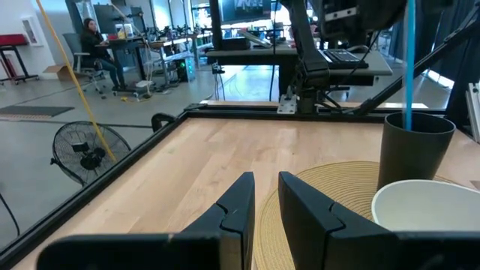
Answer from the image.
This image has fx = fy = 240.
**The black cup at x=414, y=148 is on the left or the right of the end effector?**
right

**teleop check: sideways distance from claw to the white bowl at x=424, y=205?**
right 21.5 centimeters

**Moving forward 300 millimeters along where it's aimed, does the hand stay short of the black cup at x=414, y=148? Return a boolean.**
false

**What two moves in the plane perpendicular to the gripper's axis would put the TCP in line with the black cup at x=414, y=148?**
right 20.4 centimeters, down 6.0 centimeters

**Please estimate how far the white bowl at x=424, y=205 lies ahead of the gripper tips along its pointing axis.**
15.5 centimeters

